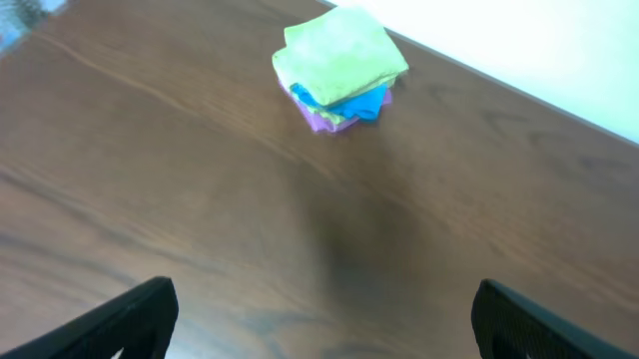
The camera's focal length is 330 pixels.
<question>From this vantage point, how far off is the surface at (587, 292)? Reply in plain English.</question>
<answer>The camera is separated from the surface at (587, 292) by 47.6 cm.</answer>
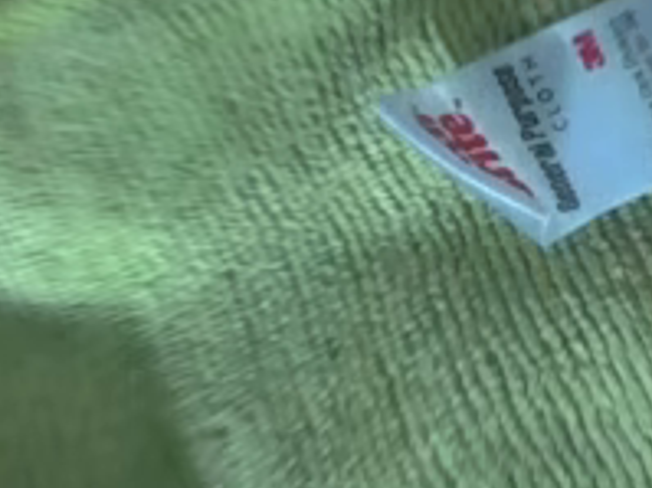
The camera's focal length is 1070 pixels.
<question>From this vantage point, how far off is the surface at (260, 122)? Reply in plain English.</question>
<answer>The camera is separated from the surface at (260, 122) by 12.3 cm.</answer>
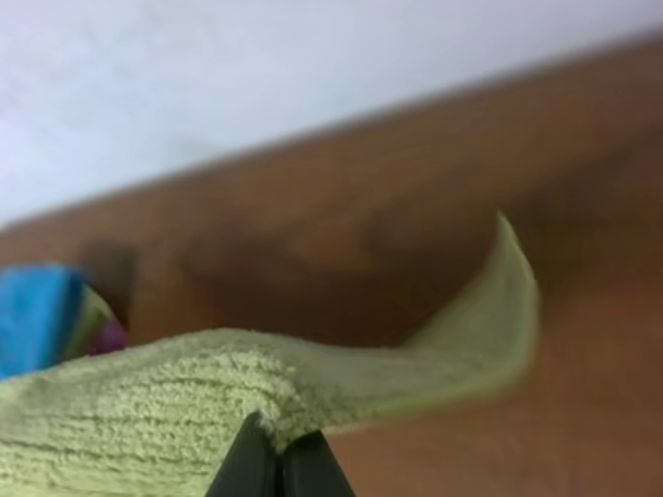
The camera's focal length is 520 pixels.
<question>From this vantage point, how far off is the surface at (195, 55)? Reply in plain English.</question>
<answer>The camera is separated from the surface at (195, 55) by 41.1 cm.</answer>
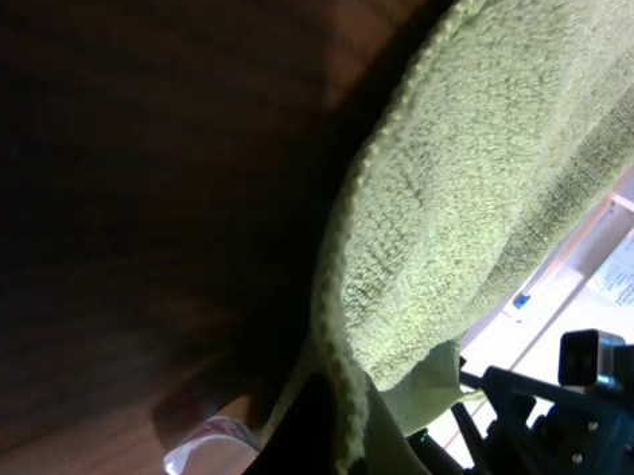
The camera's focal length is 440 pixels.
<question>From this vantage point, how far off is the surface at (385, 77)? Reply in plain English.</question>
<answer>The camera is separated from the surface at (385, 77) by 7.5 cm.</answer>
